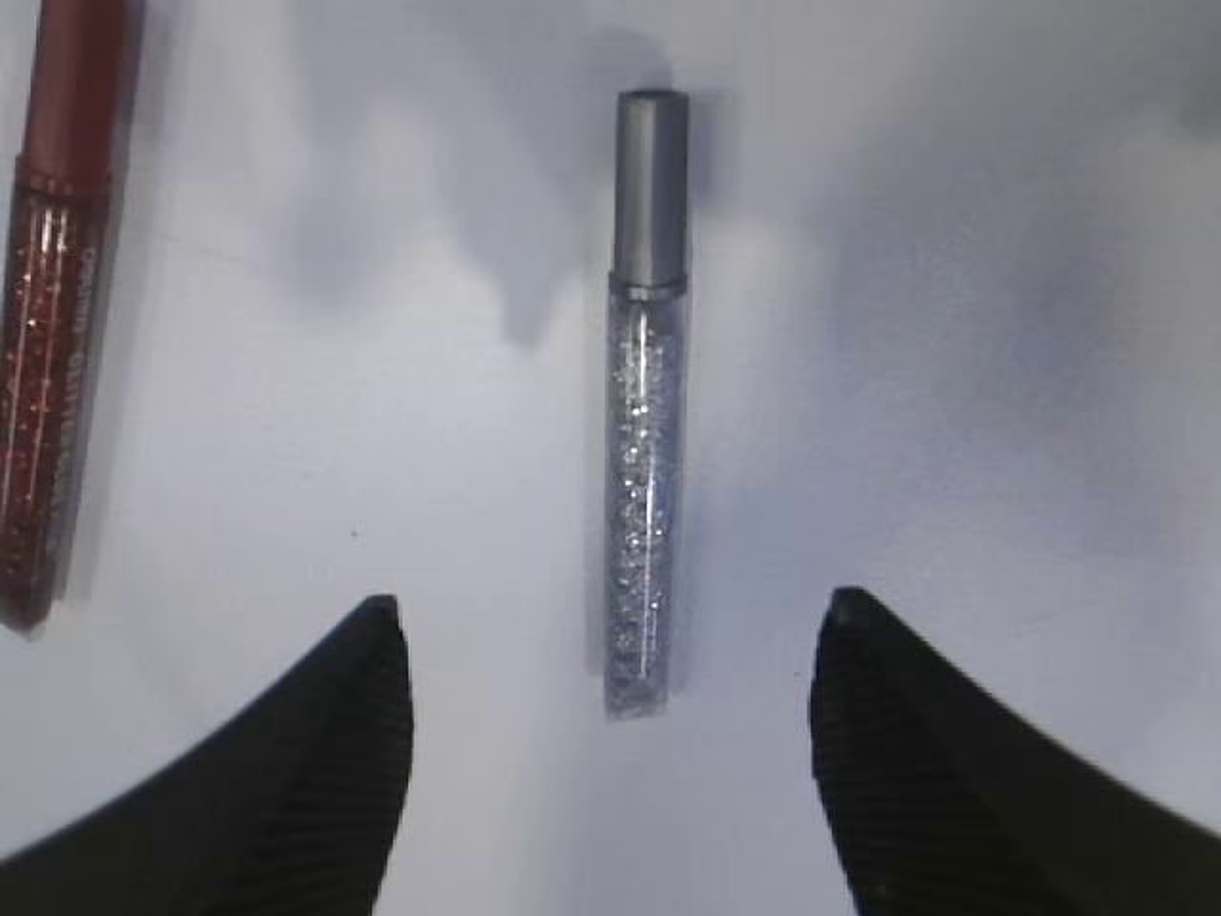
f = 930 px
| the grey cap at x=651, y=138 camera range (centimeters) | 15 |
| the grey cap at x=651, y=138 span across (centimeters) | 1 |
